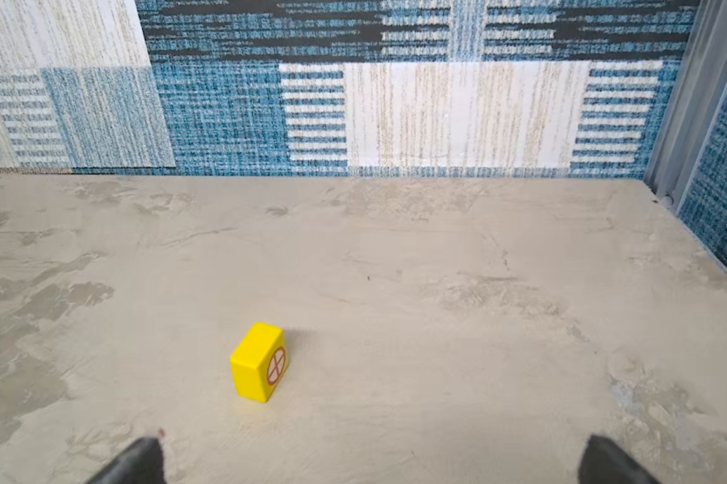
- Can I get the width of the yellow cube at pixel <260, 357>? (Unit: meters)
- 0.032 m
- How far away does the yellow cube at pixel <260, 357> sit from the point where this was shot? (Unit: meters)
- 0.237 m
